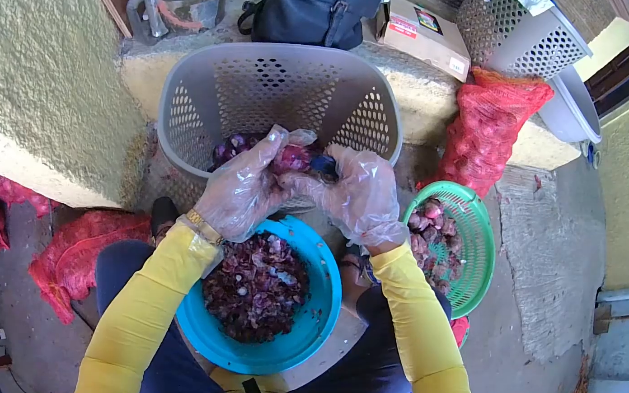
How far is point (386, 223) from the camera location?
1.059 feet

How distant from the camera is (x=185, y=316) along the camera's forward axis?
0.550 meters

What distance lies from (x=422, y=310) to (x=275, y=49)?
21.32 inches

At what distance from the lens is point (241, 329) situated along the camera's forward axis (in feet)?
2.197

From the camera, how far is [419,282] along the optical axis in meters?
0.313

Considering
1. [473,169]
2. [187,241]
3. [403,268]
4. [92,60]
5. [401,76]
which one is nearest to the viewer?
[187,241]

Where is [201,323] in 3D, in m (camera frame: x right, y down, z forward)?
(-0.269, 0.311, 0.592)

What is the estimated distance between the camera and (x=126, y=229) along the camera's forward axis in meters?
0.612

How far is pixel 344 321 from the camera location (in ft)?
2.680

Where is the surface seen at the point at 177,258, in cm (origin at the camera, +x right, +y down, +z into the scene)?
(-14.2, 6.4, 26.1)

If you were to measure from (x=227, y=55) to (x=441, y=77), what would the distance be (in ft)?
1.887

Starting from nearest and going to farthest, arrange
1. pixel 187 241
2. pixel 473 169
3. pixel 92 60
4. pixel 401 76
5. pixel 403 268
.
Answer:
pixel 187 241 → pixel 403 268 → pixel 92 60 → pixel 401 76 → pixel 473 169

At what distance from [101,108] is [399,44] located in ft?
2.404

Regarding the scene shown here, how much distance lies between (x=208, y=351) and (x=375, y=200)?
0.515 metres

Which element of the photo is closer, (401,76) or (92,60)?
(92,60)

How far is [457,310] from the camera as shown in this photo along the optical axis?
0.570m

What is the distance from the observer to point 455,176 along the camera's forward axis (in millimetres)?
840

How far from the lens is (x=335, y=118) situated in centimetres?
74.2

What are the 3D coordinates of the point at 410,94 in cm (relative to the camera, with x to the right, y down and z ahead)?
(28.5, -29.5, 74.2)

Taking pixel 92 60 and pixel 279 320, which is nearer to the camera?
pixel 92 60

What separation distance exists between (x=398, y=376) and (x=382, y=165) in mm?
304

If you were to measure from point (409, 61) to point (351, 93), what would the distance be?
0.725ft
